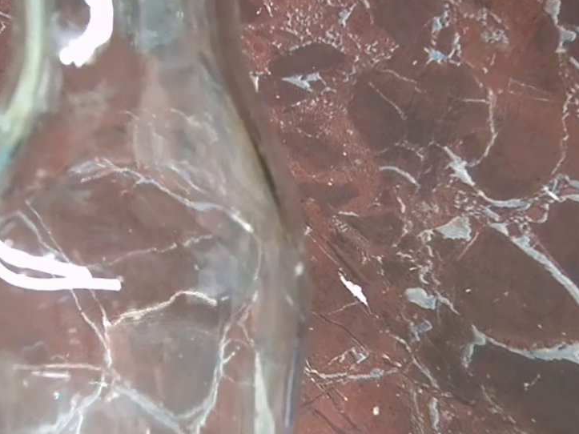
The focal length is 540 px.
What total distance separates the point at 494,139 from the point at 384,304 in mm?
84

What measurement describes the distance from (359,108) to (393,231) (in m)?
0.055

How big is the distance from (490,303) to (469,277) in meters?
0.013

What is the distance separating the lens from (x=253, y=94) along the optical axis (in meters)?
0.257

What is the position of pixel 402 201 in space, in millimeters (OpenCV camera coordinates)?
(48, -5, 241)

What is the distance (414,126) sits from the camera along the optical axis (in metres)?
0.250

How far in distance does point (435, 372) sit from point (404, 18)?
0.494 ft

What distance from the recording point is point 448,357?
0.730 ft

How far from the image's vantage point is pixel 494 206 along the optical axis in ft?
0.786

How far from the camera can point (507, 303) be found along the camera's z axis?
22.8cm

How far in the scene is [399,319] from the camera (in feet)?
0.745

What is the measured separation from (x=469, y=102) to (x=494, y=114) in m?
0.012

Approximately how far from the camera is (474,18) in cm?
26.4

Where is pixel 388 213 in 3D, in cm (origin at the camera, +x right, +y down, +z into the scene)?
(4.2, 0.0, 24.0)

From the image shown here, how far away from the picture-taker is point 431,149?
0.247m

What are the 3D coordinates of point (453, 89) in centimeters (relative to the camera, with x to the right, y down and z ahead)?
(7.2, -5.1, 25.5)

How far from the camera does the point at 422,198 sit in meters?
0.241

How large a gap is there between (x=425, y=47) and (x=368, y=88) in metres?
0.031
